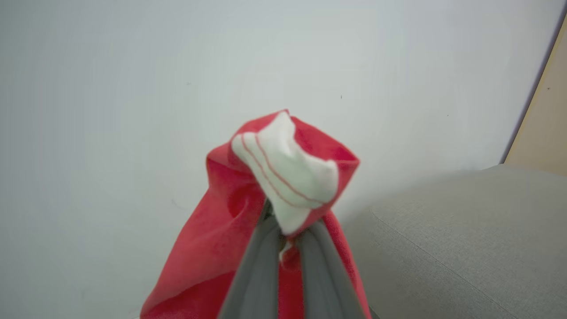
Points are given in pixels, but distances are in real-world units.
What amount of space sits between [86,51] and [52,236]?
1.073 feet

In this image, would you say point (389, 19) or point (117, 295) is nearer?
point (117, 295)

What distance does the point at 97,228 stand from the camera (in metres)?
0.398

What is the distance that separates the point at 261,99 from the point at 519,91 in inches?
59.00

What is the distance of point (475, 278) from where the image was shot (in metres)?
0.381

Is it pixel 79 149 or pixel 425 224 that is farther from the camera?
pixel 425 224

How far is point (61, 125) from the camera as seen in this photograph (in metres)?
0.321

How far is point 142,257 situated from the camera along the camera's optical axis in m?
0.462

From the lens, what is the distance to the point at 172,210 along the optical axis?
457 mm

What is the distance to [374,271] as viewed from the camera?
533 millimetres

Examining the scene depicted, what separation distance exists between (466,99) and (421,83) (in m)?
0.331

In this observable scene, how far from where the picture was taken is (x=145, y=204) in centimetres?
42.6

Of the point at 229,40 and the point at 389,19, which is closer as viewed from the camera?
the point at 229,40

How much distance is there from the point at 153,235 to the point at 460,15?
1059 millimetres

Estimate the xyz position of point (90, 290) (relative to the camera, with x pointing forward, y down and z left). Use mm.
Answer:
(433, 260, 411)

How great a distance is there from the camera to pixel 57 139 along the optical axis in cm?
32.4

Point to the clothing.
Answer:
(287,172)

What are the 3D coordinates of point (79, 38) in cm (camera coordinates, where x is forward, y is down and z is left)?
(29.6, -18.9, 29.8)
